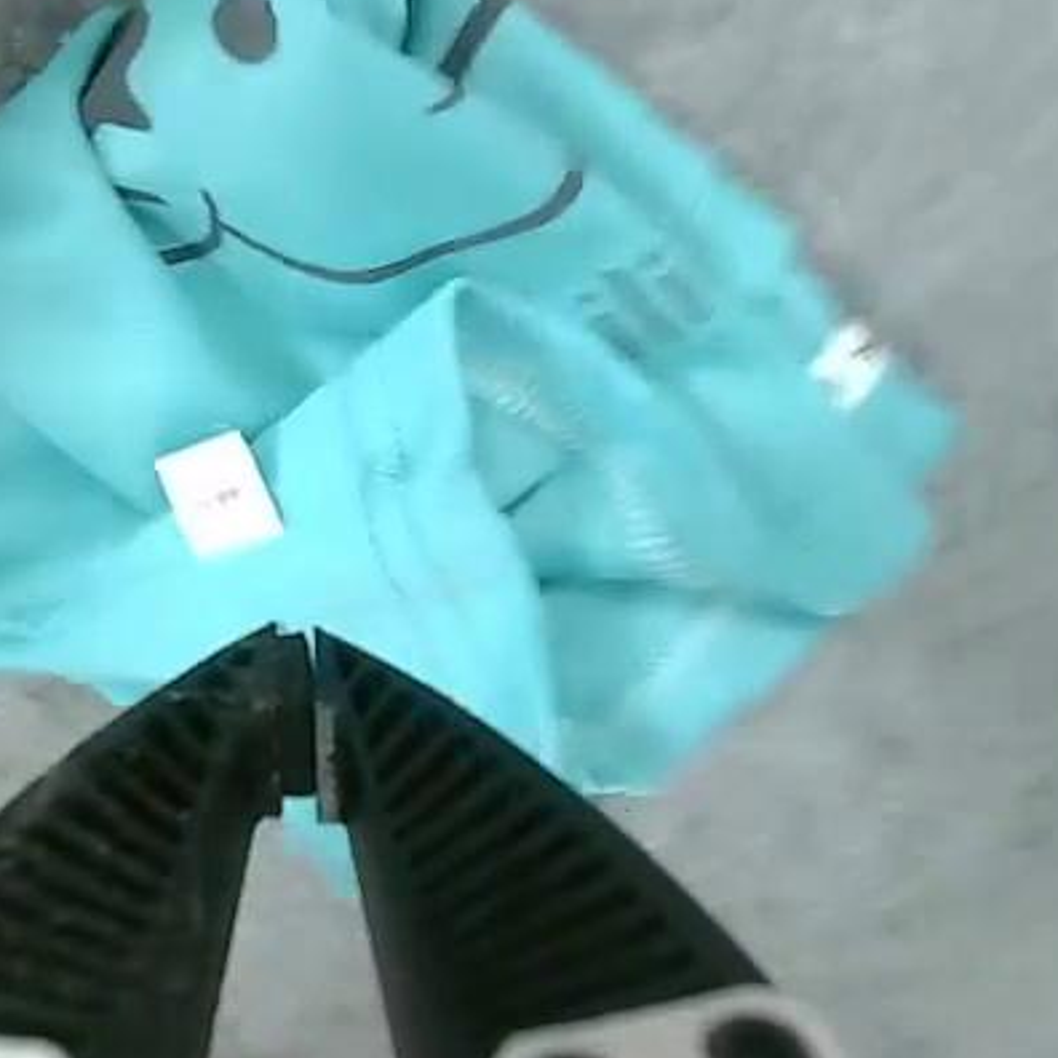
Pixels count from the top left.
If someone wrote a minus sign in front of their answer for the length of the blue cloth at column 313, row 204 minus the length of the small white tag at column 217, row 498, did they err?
Yes.
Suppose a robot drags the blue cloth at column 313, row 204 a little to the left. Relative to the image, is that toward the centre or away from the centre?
Away from the centre.
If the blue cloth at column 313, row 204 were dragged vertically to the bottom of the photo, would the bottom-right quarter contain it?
No.
